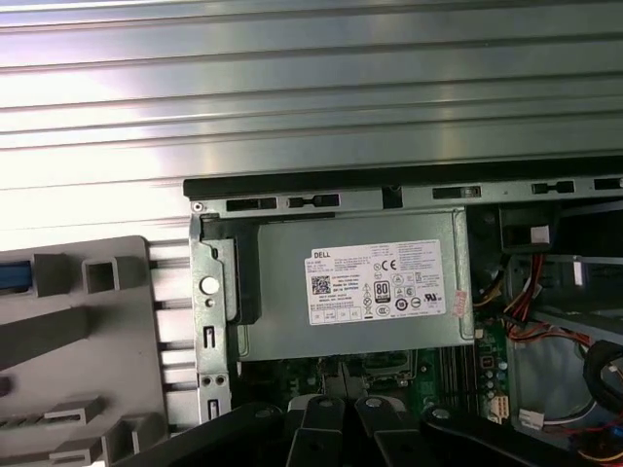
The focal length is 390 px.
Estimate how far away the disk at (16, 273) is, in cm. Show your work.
Actual size ≈ 2.5 cm
Edge pixels: (16, 262), (16, 292)
Size in the image = 292 - 262 = 30 px
Distance from the camera = focal length * actual size / size in the image = 390 * 2.5 / 30 = 32.5 cm
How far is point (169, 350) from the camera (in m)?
0.368
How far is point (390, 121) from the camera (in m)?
0.378
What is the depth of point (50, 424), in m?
0.336
